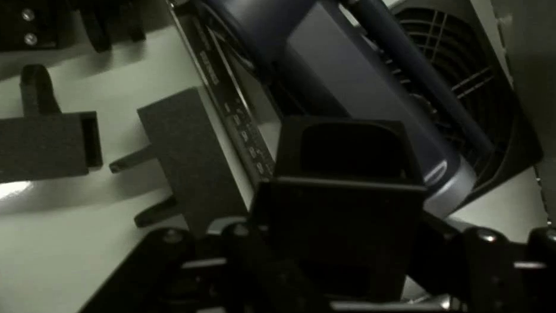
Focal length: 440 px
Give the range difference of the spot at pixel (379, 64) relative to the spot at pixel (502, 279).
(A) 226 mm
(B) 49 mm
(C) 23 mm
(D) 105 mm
(D) 105 mm

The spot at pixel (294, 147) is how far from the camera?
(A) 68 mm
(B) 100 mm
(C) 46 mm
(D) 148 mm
(D) 148 mm

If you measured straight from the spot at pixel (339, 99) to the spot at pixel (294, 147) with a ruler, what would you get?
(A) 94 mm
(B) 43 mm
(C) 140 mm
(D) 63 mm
(D) 63 mm

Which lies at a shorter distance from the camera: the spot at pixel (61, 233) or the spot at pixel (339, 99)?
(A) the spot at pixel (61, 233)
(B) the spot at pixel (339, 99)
(B) the spot at pixel (339, 99)

